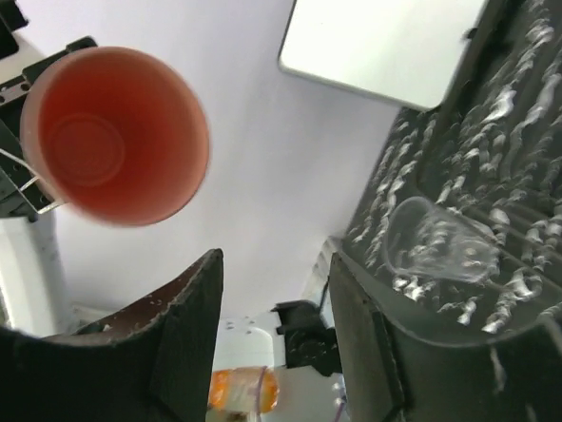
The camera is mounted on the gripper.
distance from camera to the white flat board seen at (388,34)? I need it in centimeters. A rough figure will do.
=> Approximately 54 cm.
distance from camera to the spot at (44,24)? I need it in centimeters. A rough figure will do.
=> Approximately 59 cm.
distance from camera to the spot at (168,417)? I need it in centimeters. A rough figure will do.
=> Approximately 8 cm.
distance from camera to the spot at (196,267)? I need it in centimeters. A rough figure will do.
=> Approximately 12 cm.
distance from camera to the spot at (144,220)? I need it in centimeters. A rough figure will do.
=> Approximately 19 cm.
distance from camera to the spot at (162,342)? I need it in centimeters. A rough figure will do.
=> Approximately 7 cm.
